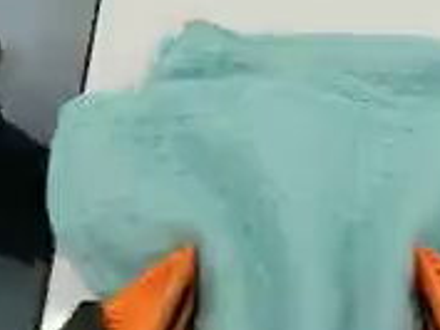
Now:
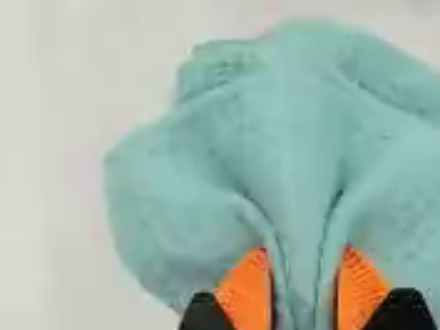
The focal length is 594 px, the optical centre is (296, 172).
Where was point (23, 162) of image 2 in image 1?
out of view
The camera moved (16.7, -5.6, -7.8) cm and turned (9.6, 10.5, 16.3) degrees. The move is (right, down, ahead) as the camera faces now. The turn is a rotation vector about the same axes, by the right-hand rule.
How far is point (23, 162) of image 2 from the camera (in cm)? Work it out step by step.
In image 1: out of view, so can't triangulate
Estimated depth ≈ 37.6 cm
